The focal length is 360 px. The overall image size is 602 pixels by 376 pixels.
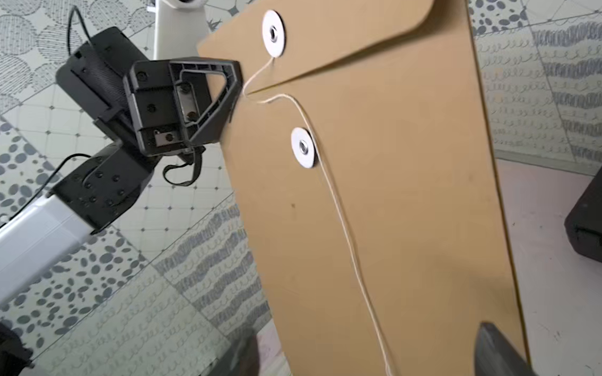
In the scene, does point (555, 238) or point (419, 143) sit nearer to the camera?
point (419, 143)

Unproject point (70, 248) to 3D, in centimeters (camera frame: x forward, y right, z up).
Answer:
(38.7, -21.1, -4.9)

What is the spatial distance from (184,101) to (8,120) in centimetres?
53.4

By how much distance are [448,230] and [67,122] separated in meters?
0.730

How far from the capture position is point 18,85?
65.8cm

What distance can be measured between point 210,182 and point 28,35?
0.370m

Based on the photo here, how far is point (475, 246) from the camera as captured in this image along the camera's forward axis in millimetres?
133

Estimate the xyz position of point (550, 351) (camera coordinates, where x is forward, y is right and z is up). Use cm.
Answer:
(42.7, 31.6, -19.3)

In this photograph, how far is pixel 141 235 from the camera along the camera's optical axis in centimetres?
76.9

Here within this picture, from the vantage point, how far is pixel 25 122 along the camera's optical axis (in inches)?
26.51

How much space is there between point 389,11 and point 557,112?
2.007 ft

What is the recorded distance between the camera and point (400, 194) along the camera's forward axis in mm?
158

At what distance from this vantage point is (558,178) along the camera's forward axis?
0.589 metres

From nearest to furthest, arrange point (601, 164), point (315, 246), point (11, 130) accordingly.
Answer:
point (315, 246) → point (601, 164) → point (11, 130)

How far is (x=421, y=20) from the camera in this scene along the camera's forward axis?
0.376 feet

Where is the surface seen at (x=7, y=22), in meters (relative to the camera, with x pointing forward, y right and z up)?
(0.634, -0.462, 0.252)

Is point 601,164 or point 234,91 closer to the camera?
point 234,91

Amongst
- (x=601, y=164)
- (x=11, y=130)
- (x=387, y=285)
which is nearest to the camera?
(x=387, y=285)

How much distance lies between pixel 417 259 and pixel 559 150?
0.639m

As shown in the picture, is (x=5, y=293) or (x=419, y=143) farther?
(x=5, y=293)

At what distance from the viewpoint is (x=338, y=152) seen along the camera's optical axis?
0.611 ft

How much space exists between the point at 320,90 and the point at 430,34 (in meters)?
0.074

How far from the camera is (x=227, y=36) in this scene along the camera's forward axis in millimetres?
250
